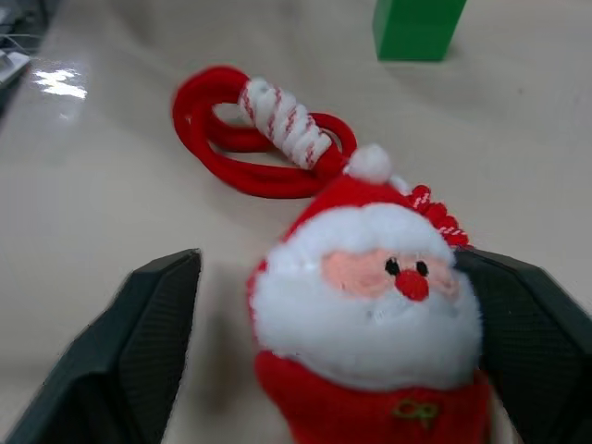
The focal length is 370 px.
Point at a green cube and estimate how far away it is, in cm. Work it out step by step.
Location: (416, 28)
Edges: (373, 31), (454, 31)
Size in pixels = 454 - 373 = 81 px
Actual size ≈ 3.6 cm
Distance from the camera = focal length × actual size / size in pixels = 370 × 3.6 / 81 = 16.4 cm
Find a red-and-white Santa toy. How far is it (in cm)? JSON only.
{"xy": [370, 305], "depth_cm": 7.7}
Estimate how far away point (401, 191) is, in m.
0.105
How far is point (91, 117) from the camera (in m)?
0.142
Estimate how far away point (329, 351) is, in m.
0.075
